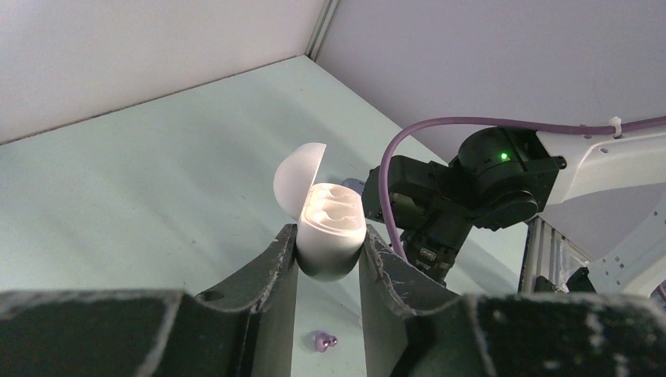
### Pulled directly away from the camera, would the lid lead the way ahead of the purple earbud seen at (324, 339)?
no

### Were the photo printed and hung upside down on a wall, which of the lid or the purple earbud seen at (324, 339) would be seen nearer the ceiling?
the purple earbud

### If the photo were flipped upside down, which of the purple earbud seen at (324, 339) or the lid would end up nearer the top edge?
the purple earbud

